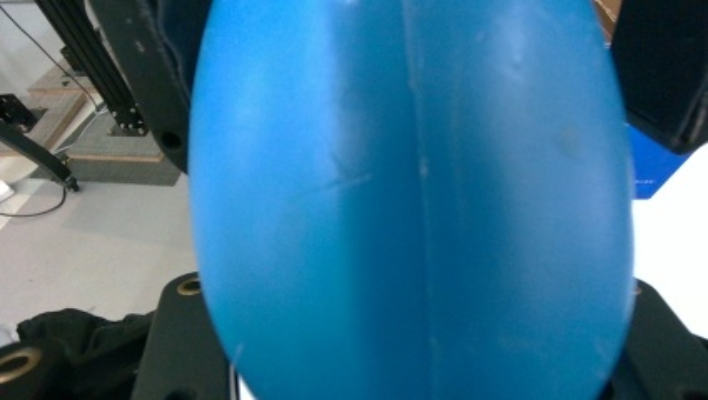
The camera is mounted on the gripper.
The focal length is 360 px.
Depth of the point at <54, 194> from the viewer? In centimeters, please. 135.1 centimeters or so.
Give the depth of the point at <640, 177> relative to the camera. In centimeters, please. Roughly 33.6 centimeters from the viewpoint.
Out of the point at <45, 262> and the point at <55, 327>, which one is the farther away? Probably the point at <45, 262>.
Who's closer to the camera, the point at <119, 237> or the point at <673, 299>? I'd say the point at <673, 299>.
